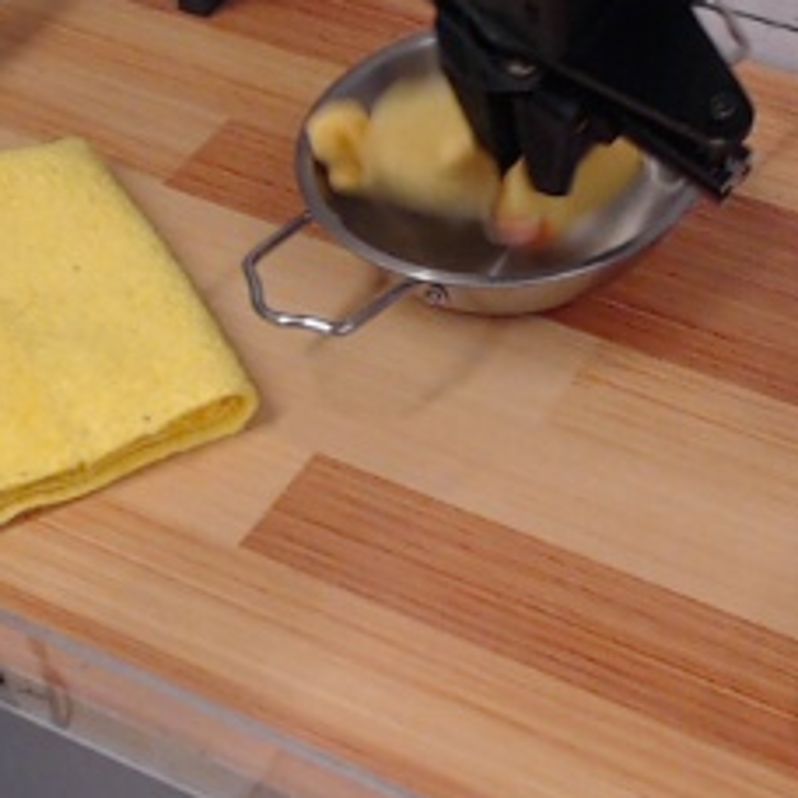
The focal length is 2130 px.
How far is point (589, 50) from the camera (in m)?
0.415
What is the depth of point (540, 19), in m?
0.404
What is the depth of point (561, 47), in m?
0.411
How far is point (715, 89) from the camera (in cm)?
41.1
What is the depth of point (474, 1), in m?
0.419
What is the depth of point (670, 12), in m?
0.418
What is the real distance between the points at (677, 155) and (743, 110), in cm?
2.5
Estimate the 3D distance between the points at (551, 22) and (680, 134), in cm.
4.1
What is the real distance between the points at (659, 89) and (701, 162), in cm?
2.1
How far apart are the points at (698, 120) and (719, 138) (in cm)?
0.6
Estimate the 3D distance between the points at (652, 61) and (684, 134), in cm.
2.0
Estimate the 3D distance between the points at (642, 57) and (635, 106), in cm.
1.8
